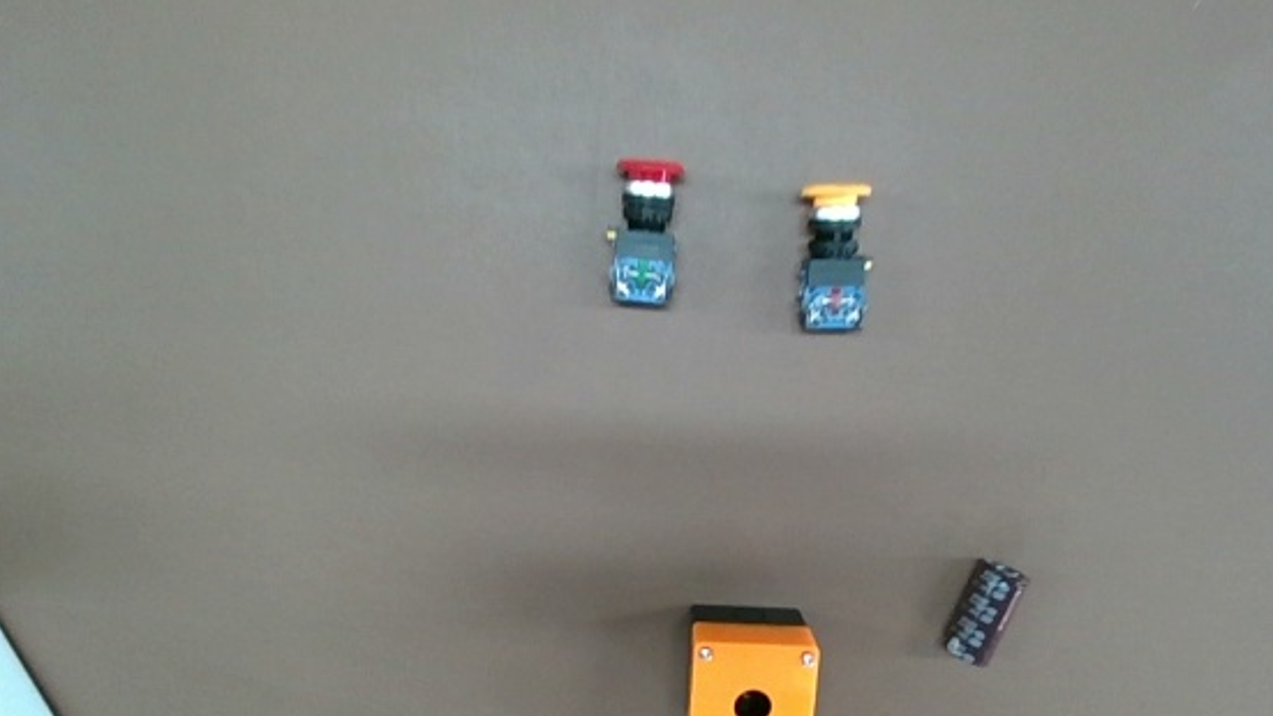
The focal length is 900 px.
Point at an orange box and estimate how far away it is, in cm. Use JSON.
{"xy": [756, 657], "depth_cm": 51.3}
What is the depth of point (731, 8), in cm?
49.4
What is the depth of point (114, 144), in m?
0.51
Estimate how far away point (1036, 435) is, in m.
0.55
